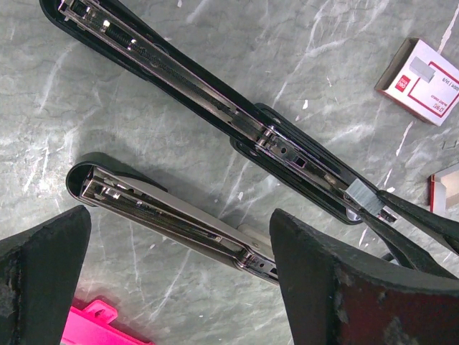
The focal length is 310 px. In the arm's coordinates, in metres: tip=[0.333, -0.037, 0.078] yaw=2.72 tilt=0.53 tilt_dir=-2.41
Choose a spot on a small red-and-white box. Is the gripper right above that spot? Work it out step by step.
Small red-and-white box: pixel (423, 83)
Where the gripper would land: (159, 157)
Error right in the picture ≈ 0.193 m
Error up in the picture ≈ 0.049 m
Picture right, in the arm's axes = (cos(yaw), sin(yaw)) = (cos(2.72), sin(2.72)) = (-0.912, 0.409)
Picture up, in the arm's axes = (-sin(yaw), cos(yaw)) = (-0.409, -0.912)
Move = error right · picture right + error up · picture up = 0.193 · (-0.912, 0.409) + 0.049 · (-0.409, -0.912) = (-0.196, 0.034) m
New position = tip + move = (0.333, -0.037) + (-0.196, 0.034) = (0.137, -0.003) m
Distance to move = √((-0.196)² + 0.034²) = 0.199 m
Lined up (within 0.02 m)? 0.199 ≥ 0.02, so no
